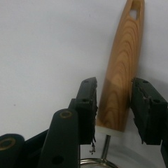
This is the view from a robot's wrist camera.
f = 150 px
Prompt: Which sits further from the lens, the wooden handle at (124, 52) or pixel (36, 115)?
a) pixel (36, 115) b) the wooden handle at (124, 52)
Response: a) pixel (36, 115)

Prompt: Which sits further from the lens, pixel (150, 133) or pixel (106, 159)?
a) pixel (150, 133) b) pixel (106, 159)
Response: b) pixel (106, 159)

Prompt: Which sits further from the lens, pixel (26, 38) or pixel (110, 67)?
a) pixel (26, 38) b) pixel (110, 67)
Response: a) pixel (26, 38)

Prompt: Say the depth of pixel (115, 137).
a) 22.5 cm b) 12.3 cm
Response: b) 12.3 cm

Prompt: I'd like to know the distance between pixel (110, 67) and the wooden handle at (124, 52).
a) 3.0 cm b) 10.4 cm c) 5.6 cm d) 1.6 cm
Response: d) 1.6 cm

Prompt: Tell me the distance from the camera to pixel (105, 65).
a) 4.5 cm b) 13.7 cm c) 6.6 cm d) 9.5 cm
Response: b) 13.7 cm

Prompt: Please estimate how far pixel (26, 38) lies from pixel (106, 159).
a) 25.9 cm b) 47.6 cm c) 14.1 cm d) 87.5 cm
Response: c) 14.1 cm

Prompt: How far is pixel (115, 137) located from pixel (36, 115)?
a) 10.7 cm b) 7.4 cm
Response: b) 7.4 cm

